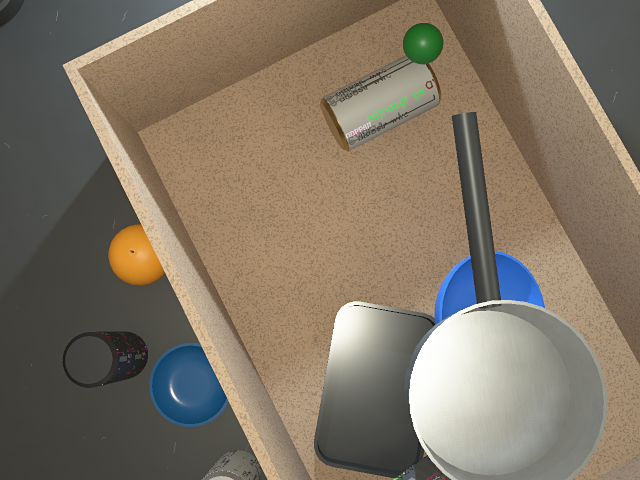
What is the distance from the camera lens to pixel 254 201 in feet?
2.896

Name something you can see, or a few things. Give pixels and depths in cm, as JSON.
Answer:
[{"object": "can", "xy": [380, 102], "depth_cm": 82.8}, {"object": "tray", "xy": [369, 390], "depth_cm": 85.4}]

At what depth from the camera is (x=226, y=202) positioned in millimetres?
883

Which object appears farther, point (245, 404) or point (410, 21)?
point (410, 21)

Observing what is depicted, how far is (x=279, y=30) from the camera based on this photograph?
81.7 centimetres

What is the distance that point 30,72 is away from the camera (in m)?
0.906

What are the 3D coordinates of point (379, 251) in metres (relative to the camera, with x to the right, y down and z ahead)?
(0.067, 0.013, 0.875)

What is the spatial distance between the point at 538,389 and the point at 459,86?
0.357 m

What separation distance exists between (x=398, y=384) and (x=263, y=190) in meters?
0.266

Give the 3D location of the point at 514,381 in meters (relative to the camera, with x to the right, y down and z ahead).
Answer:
(0.191, 0.139, 0.757)

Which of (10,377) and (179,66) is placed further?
(10,377)

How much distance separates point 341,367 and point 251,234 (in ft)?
0.593

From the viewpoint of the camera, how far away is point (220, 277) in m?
0.873

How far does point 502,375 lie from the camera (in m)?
0.759

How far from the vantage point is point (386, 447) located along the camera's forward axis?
0.847m

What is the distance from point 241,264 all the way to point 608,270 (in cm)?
39.7

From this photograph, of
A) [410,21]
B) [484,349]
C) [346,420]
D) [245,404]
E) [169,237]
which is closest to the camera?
[245,404]

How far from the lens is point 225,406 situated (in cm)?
83.9
